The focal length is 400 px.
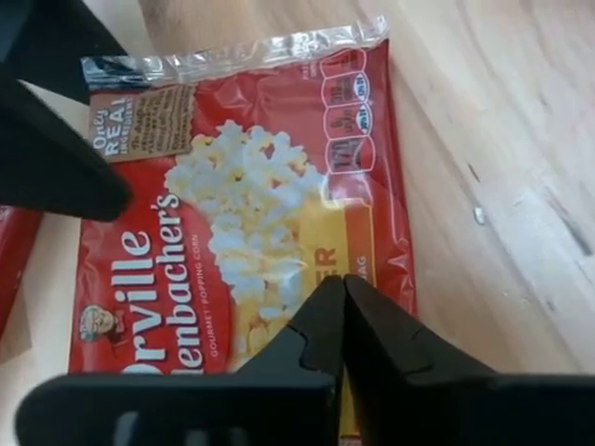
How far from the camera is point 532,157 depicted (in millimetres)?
102

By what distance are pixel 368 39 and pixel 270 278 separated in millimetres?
74

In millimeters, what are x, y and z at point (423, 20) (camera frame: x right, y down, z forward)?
(38, -61, 120)

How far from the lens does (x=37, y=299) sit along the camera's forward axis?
0.451 ft

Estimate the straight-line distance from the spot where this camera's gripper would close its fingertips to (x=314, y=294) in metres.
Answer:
0.02

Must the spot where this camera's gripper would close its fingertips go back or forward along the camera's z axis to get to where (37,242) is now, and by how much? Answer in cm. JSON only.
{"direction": "forward", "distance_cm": 3.3}

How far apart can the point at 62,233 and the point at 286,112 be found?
92 millimetres

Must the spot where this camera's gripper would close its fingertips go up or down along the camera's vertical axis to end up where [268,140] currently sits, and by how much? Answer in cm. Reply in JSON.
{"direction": "up", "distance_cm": 4.2}

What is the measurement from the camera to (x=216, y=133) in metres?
0.11

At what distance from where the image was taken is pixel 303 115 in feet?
0.36

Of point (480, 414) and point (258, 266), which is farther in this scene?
point (258, 266)

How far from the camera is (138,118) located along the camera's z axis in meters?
0.12

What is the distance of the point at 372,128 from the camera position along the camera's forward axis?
0.345 feet

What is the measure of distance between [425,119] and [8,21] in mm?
131

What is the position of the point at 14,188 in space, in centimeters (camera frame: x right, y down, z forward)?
(-6.4, -0.8, 9.0)

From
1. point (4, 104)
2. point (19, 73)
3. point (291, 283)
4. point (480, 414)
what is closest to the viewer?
point (480, 414)

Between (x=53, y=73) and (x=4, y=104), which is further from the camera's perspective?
(x=53, y=73)

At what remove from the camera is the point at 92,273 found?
0.12 meters

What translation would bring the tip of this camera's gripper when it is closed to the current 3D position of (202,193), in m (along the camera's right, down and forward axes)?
(-0.039, -0.027, 0.004)

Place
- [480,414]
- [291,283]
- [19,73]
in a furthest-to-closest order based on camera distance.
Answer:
[19,73]
[291,283]
[480,414]

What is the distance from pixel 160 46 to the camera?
0.15m

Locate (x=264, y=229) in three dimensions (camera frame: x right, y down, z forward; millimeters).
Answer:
(-9, 2, 107)

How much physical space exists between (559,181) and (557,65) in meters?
0.03

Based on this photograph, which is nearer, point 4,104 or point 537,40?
point 4,104

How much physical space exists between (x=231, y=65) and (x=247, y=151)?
1.16 inches

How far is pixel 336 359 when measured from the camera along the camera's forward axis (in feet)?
0.21

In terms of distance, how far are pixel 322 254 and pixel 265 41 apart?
0.220 ft
